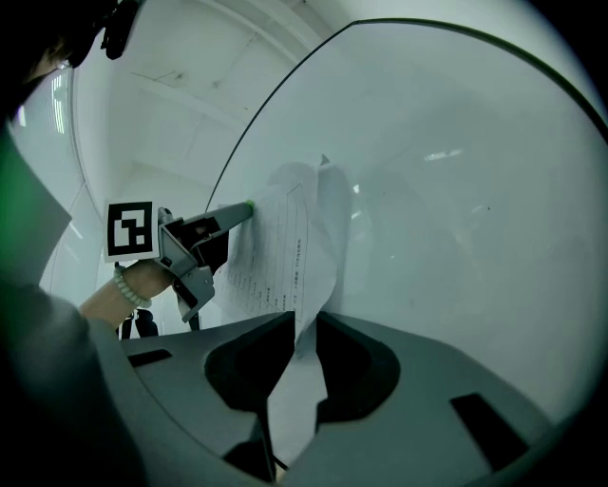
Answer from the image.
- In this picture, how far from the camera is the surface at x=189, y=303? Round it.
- 15cm
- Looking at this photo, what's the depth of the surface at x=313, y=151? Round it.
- 14cm
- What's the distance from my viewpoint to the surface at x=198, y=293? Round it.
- 16cm
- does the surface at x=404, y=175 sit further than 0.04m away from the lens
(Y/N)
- Y
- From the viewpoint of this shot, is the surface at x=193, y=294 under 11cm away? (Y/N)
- N
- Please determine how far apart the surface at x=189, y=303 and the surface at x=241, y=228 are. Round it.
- 14cm
